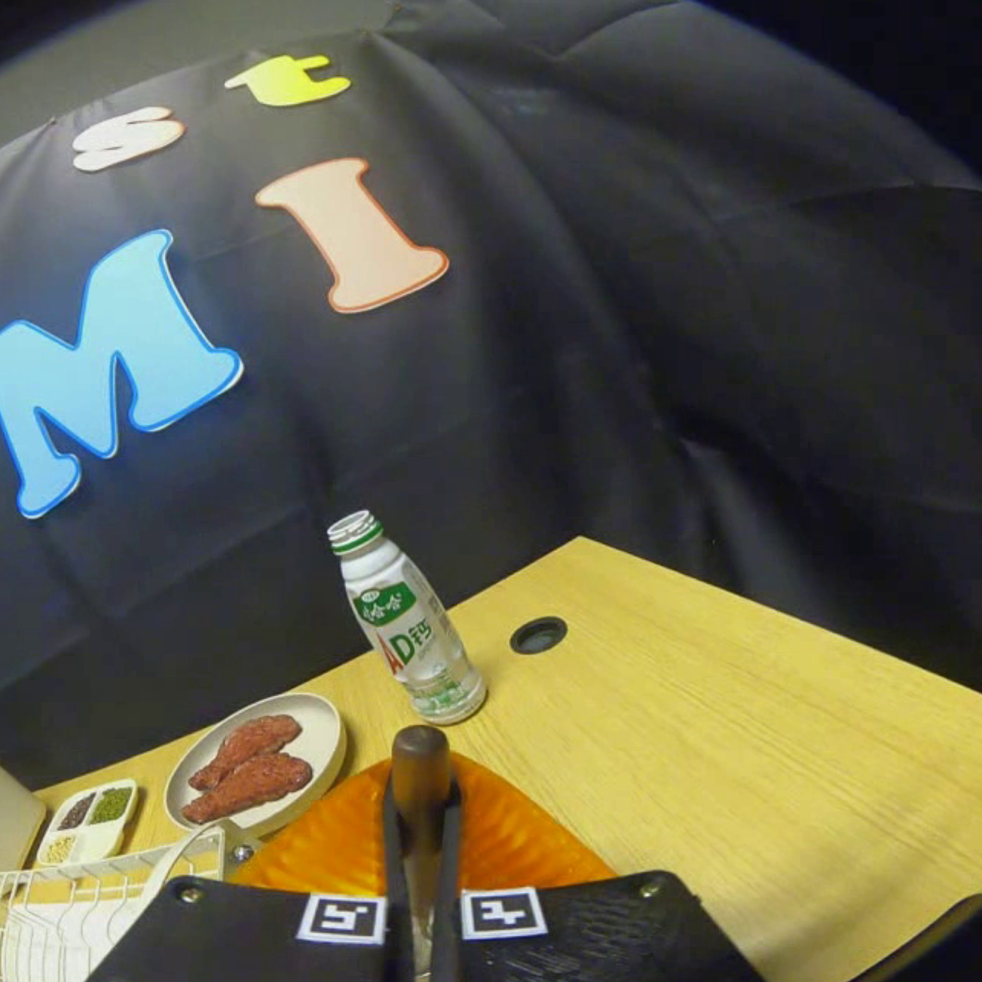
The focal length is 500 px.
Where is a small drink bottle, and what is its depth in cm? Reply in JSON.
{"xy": [409, 620], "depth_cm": 34.2}
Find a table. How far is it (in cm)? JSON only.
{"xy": [730, 759], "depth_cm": 22.5}
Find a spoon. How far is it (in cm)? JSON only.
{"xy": [419, 780], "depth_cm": 10.7}
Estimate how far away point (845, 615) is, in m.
0.482
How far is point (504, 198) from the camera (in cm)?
50.1
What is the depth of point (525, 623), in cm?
49.4
